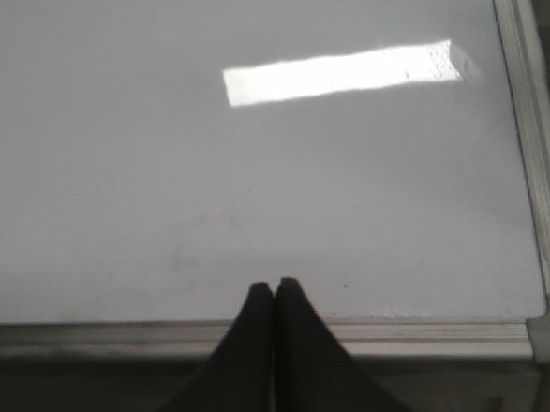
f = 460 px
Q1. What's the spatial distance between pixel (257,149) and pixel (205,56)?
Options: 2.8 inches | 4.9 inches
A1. 2.8 inches

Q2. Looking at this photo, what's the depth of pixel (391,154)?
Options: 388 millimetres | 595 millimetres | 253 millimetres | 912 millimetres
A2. 253 millimetres

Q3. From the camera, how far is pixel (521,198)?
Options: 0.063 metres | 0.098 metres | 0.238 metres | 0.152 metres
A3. 0.238 metres

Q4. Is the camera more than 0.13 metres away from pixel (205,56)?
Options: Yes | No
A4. Yes

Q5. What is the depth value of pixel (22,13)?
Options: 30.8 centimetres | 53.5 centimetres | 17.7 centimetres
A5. 30.8 centimetres

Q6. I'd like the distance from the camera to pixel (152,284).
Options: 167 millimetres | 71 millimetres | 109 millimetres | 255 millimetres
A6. 255 millimetres

